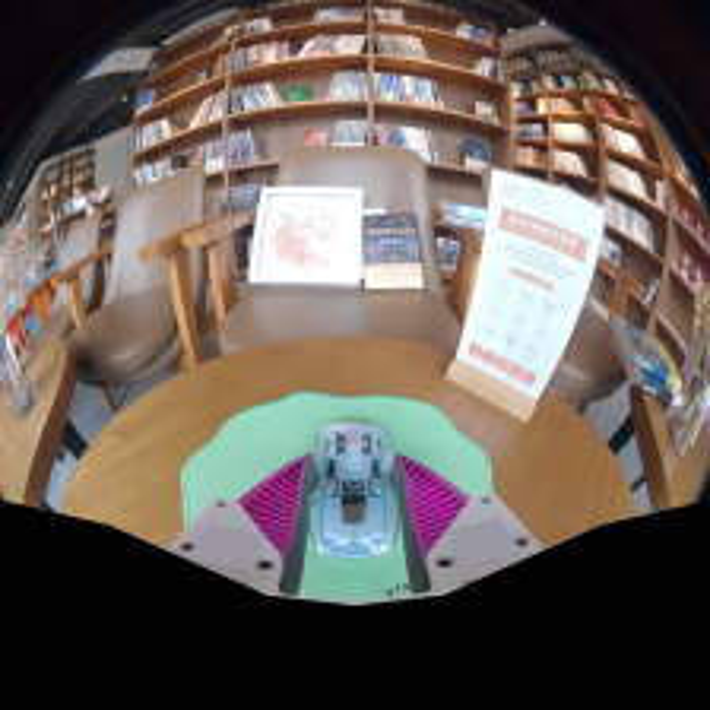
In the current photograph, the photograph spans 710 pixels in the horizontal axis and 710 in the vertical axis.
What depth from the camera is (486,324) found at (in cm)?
25.0

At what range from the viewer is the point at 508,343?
9.40 inches

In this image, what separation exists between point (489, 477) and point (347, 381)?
0.168m

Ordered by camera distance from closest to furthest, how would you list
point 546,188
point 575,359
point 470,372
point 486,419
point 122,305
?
point 546,188 → point 486,419 → point 470,372 → point 575,359 → point 122,305

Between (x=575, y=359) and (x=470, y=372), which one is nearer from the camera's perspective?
(x=470, y=372)

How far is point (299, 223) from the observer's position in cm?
69.9

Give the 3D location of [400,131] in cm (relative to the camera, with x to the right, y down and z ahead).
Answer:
(27.1, -132.0, 122.6)

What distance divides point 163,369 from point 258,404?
1.622 ft

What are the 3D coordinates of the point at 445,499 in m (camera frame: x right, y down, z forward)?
(0.039, 0.062, 0.103)

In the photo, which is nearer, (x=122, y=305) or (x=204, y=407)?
(x=204, y=407)

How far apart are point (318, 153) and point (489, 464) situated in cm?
91.5

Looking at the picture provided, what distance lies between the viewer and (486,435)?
9.10 inches

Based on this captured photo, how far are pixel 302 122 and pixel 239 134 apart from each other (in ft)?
1.465

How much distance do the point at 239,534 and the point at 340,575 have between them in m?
0.107

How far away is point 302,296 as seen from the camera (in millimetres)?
666

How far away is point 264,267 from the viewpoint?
2.318ft

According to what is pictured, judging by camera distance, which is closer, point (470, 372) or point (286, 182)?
point (470, 372)

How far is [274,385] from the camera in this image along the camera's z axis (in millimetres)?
279

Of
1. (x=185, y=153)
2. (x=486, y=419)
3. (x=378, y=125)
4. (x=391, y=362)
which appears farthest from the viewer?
(x=185, y=153)

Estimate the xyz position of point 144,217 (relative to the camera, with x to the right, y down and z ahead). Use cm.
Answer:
(-77.1, -50.0, 68.2)

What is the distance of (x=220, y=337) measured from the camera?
0.523 meters

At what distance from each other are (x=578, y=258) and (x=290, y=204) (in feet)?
2.390

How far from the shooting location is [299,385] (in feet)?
0.922
